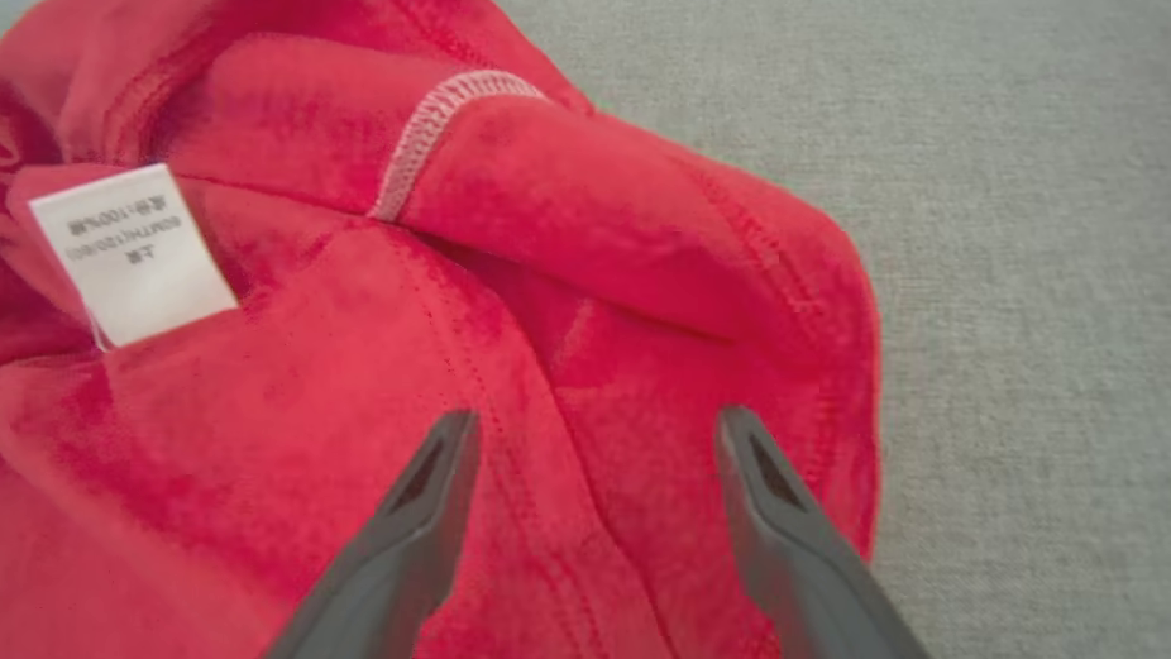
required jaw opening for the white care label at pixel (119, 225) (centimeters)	2.7
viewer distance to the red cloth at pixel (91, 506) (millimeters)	124
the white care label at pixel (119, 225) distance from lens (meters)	0.121
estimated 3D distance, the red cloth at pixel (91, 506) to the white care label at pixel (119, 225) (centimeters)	5.8
